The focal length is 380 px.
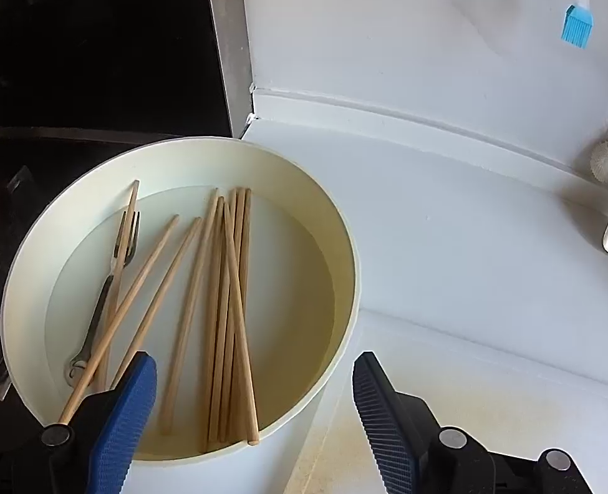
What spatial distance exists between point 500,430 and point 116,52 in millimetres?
539

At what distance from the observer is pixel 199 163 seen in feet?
1.19

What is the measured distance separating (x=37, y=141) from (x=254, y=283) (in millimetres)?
462

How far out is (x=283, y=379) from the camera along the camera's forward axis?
0.27 meters

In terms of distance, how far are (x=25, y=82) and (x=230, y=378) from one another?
1.722 feet

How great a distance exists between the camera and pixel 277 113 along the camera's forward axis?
1.576 feet

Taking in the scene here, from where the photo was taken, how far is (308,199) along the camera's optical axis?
1.080 ft

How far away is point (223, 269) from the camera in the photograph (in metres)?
0.32

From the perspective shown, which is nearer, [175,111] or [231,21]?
[231,21]

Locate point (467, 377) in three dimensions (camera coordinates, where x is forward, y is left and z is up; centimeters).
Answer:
(28.7, -13.9, -10.4)

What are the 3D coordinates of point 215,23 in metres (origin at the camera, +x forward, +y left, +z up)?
(0.325, 0.079, 0.222)

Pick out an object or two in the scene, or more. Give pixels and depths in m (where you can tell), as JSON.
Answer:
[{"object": "cutting board", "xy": [471, 397], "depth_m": 0.276}, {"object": "basin", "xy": [340, 284]}, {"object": "white counter", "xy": [471, 234], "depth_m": 0.385}]

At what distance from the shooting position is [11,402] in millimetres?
263

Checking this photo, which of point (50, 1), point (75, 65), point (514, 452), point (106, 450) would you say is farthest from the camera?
point (75, 65)

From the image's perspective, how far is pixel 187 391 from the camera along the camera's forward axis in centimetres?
26.3

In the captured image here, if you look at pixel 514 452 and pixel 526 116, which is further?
pixel 526 116

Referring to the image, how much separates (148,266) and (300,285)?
13.7cm

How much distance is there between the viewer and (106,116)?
45.4 cm
